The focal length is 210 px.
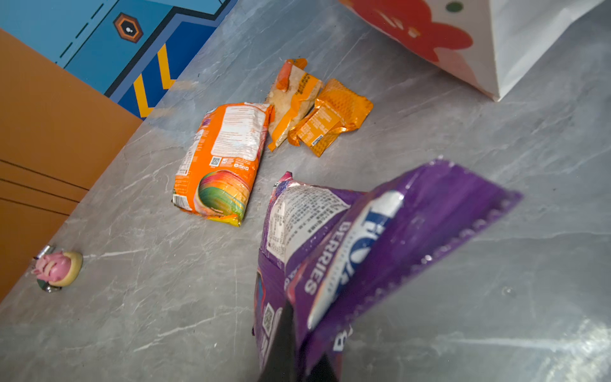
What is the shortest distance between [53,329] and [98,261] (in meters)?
0.118

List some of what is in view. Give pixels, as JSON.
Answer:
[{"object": "purple snack packet", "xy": [406, 231]}]

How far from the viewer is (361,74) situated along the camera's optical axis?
243 mm

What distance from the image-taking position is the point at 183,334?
0.223 meters

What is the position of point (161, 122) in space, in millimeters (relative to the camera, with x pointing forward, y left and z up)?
(453, 288, 128)

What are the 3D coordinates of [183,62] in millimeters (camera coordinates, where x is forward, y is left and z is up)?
(516, 276, 282)

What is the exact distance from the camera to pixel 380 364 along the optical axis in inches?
5.55

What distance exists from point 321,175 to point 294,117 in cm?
7.4

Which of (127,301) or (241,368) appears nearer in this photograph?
(241,368)

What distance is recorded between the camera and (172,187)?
1.113 ft

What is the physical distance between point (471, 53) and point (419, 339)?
0.170 metres

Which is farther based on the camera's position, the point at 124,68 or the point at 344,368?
the point at 124,68

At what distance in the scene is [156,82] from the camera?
1.649ft

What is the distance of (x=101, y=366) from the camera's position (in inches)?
10.25

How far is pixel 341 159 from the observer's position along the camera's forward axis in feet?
0.703

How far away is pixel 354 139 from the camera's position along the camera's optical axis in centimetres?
21.5

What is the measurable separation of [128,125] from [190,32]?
253 mm

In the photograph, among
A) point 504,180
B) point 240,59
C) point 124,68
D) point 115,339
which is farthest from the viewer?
point 124,68
